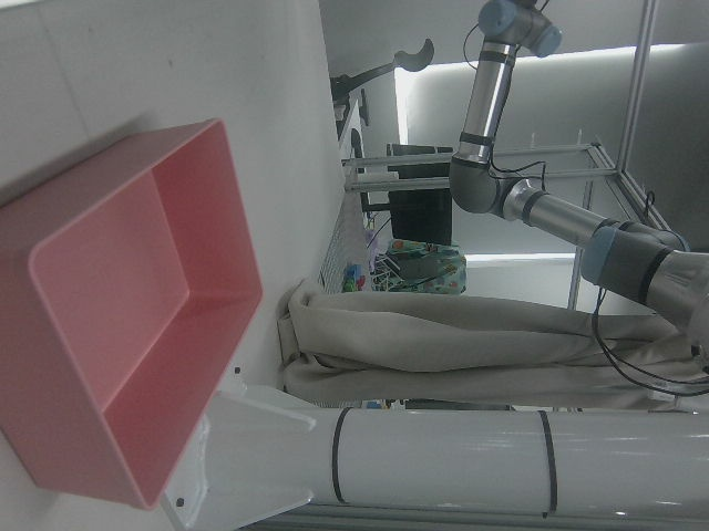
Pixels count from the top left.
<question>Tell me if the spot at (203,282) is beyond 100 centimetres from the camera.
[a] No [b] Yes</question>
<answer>a</answer>
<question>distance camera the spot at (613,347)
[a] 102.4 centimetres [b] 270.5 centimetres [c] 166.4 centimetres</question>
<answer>a</answer>
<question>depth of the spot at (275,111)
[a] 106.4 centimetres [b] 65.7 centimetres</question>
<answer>a</answer>
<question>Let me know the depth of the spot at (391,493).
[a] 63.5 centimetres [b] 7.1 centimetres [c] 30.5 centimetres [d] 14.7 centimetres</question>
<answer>a</answer>
